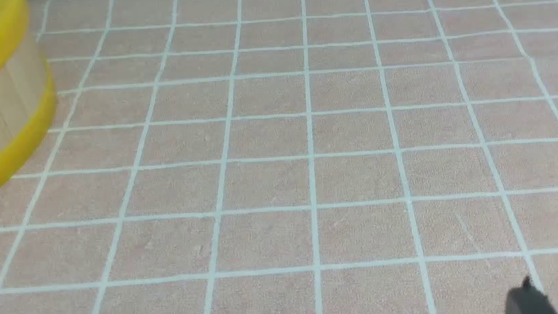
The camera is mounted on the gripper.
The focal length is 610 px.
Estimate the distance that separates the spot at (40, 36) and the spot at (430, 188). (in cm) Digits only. 31.4
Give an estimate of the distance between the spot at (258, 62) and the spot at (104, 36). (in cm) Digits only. 12.3
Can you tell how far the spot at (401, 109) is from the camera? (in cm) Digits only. 36.1
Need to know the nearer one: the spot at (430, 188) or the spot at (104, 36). spot at (430, 188)
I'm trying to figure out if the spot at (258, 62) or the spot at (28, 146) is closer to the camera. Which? spot at (28, 146)
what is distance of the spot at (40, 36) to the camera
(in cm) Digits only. 46.8
